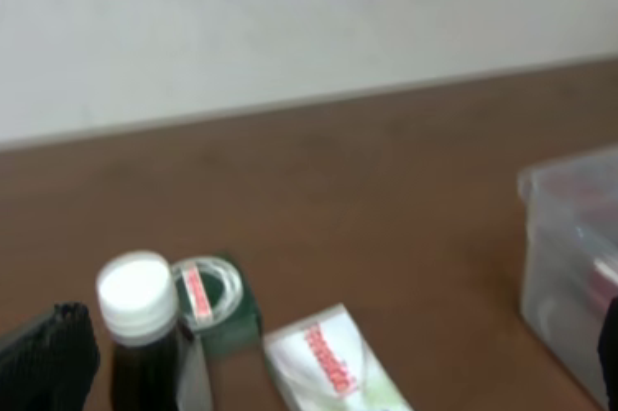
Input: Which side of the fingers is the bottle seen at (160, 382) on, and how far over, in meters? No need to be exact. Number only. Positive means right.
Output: -0.07
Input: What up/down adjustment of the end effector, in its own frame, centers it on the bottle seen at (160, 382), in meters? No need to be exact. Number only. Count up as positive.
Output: -0.11
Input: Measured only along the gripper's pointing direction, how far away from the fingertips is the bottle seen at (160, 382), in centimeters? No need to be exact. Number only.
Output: 8
